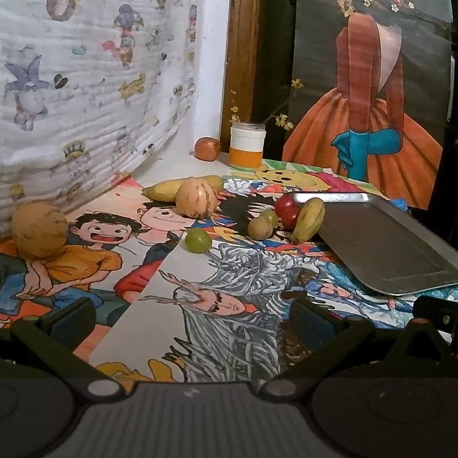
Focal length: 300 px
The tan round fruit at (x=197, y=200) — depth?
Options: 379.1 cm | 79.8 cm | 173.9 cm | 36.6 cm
36.6 cm
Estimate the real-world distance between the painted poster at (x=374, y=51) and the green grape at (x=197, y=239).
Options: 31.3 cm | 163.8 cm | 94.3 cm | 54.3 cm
94.3 cm
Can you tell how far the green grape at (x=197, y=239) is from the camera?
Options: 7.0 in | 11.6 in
11.6 in
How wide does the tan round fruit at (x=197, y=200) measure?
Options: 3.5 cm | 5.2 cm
5.2 cm
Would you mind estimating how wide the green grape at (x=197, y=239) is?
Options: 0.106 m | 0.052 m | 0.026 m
0.026 m
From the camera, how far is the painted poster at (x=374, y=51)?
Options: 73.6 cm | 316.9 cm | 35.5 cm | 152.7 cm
73.6 cm
